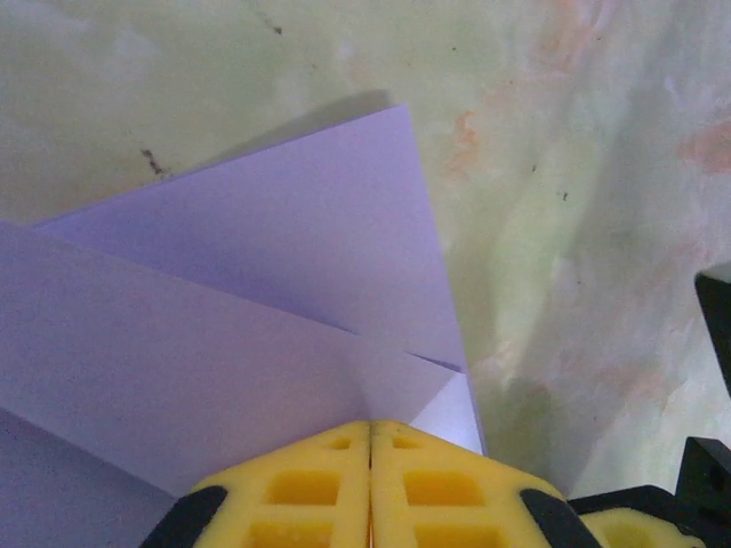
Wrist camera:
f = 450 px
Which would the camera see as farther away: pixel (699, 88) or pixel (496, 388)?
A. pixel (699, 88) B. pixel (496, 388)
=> A
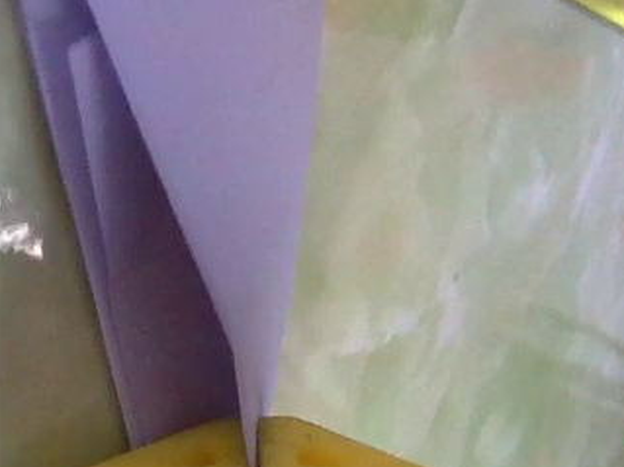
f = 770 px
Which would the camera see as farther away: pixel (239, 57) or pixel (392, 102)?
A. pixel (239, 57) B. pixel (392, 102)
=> B
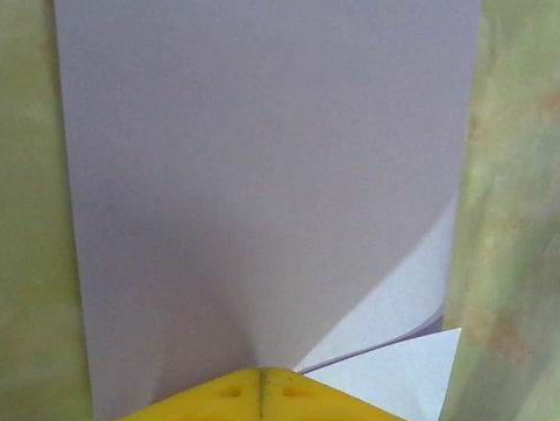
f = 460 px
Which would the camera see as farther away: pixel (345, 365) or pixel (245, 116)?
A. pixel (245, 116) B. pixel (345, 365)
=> B
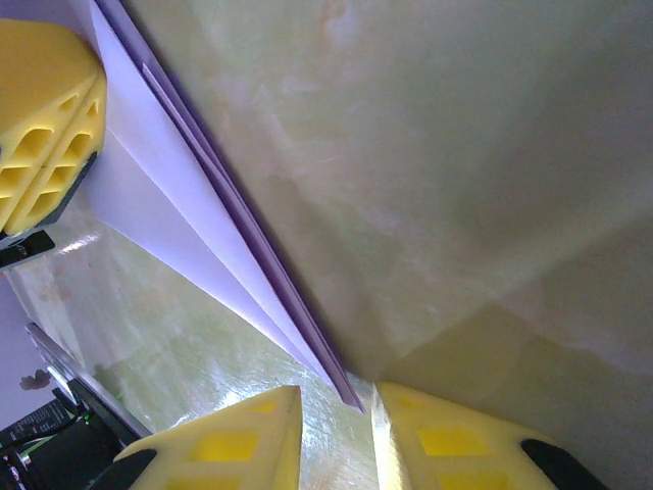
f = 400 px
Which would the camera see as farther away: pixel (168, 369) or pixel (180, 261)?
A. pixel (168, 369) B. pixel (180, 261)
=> A
